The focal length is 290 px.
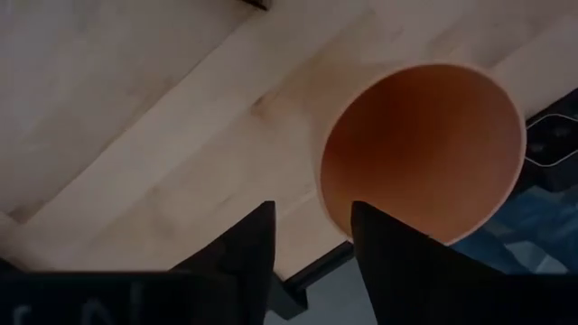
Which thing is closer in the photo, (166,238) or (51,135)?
(51,135)

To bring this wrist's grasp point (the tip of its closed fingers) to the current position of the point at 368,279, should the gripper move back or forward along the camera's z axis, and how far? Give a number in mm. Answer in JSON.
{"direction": "back", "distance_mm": 22}

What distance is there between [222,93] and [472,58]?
0.659ft

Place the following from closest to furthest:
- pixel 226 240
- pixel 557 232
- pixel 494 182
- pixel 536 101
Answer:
pixel 226 240 < pixel 494 182 < pixel 536 101 < pixel 557 232

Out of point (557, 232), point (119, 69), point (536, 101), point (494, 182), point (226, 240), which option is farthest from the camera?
point (557, 232)

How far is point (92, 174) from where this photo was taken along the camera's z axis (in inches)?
9.94

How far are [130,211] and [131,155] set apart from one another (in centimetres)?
5.7

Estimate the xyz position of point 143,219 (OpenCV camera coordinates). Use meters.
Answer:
(-0.139, 0.051, 0.273)

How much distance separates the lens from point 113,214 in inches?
10.60

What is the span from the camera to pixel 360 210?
0.09 meters

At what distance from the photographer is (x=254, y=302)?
67mm

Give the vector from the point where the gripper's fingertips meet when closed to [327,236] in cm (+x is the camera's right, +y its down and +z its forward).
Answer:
(2.6, 5.2, 18.0)

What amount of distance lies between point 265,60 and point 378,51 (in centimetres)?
8.7

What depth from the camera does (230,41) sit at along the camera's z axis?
215mm

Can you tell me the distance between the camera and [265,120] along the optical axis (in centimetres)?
24.1

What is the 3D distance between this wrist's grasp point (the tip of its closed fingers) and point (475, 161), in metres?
0.08

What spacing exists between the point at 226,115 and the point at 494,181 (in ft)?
0.61

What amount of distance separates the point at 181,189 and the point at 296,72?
0.14 metres

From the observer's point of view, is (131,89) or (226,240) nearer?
(226,240)

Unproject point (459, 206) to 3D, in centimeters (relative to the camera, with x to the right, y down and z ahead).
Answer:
(7.5, 1.8, 13.0)

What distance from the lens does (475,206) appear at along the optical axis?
12.2cm

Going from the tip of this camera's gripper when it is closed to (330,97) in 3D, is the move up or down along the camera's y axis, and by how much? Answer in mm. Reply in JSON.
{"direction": "up", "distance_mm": 74}

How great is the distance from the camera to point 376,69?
0.754ft

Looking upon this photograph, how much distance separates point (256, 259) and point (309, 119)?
18.7 cm

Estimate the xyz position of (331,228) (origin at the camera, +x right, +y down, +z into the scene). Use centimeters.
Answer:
(4.0, 6.2, 28.6)

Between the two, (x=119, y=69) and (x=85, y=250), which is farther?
(x=85, y=250)

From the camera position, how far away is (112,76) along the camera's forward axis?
22.2 centimetres
